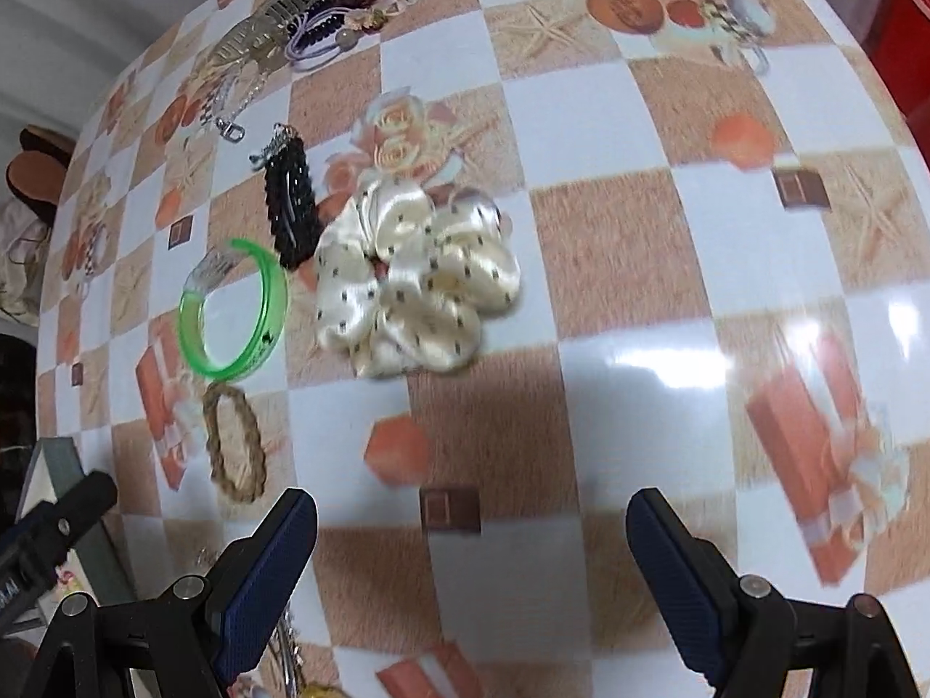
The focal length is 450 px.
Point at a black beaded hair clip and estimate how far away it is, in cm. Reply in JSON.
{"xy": [293, 216], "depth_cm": 20.2}
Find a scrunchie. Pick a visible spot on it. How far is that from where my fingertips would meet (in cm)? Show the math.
Where the fingertips would meet: pixel (473, 499), depth ≈ 12.9 cm
Scrunchie: pixel (451, 262), depth ≈ 13.1 cm
Forward = object depth − fingertip depth = 13.1 − 12.9 = 0.2 cm
Right of the fingertips ≈ -0.7 cm
Down from the fingertips ≈ -7.1 cm
Distance = √(forward² + right² + down²) = √(0.2² + (-0.7)² + (-7.1)²) = 7.1 cm
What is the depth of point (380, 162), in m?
0.199
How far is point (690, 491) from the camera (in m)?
0.151
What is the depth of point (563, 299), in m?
0.170
